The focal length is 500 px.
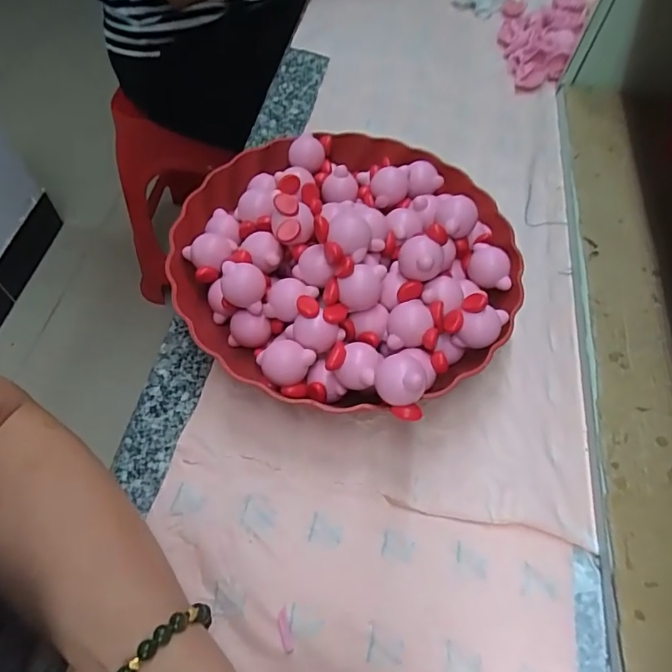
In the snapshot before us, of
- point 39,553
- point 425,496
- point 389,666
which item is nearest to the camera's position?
point 39,553

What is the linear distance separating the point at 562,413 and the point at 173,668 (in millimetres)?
280

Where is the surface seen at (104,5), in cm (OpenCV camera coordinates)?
(-33.8, -48.1, 71.7)

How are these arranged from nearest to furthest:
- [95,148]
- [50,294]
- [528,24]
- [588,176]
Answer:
[588,176]
[528,24]
[95,148]
[50,294]

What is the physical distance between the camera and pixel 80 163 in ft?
3.900

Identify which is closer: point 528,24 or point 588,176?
point 588,176

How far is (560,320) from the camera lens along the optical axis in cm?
38.9

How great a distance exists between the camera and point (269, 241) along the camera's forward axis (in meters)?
0.349

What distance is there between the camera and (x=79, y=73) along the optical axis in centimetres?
91.9

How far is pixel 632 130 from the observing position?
511 mm

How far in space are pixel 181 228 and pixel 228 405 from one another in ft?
0.433

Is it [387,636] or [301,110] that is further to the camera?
[301,110]

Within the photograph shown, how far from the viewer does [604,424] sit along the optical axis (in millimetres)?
334

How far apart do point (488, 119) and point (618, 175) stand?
14.1 cm

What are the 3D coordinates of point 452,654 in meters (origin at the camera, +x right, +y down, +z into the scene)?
(0.064, 0.174, 0.274)

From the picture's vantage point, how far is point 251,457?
319 mm

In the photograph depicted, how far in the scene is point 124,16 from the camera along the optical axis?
711 mm

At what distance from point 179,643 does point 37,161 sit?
139.1 cm

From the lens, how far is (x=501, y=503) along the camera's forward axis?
31.5cm

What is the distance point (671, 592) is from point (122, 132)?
1090 millimetres

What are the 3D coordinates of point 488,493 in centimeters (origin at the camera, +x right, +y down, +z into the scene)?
(9.7, 10.1, 31.8)

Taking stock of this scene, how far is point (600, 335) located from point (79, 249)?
1.407 m

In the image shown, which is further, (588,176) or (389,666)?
(588,176)
